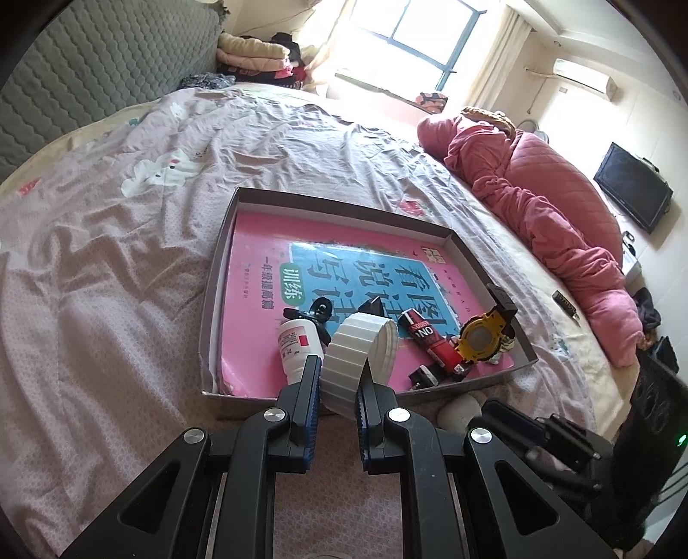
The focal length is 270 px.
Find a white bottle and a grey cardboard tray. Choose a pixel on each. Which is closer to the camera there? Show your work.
White bottle: pixel (297, 336), depth ≈ 15.9 cm
Grey cardboard tray: pixel (273, 202), depth ≈ 27.7 cm
Compare the depths: 15.9 < 27.7
Answer: white bottle
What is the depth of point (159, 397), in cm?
11.6
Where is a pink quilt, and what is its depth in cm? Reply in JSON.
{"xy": [493, 164], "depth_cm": 75.2}
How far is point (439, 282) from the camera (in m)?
0.30
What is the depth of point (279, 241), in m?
0.26
